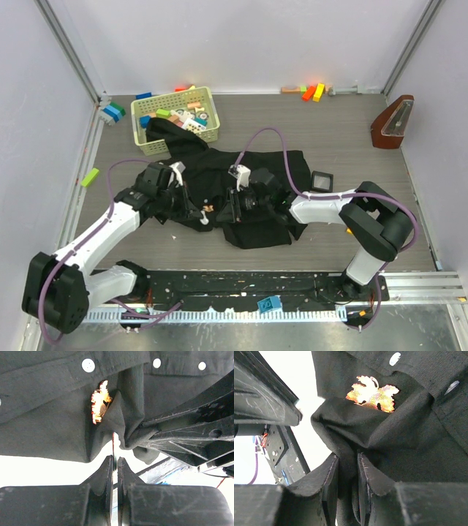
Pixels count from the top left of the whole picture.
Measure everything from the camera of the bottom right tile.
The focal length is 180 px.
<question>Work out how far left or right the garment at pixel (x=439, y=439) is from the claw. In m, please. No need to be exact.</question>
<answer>Roughly 0.07 m right for the garment at pixel (x=439, y=439).</answer>
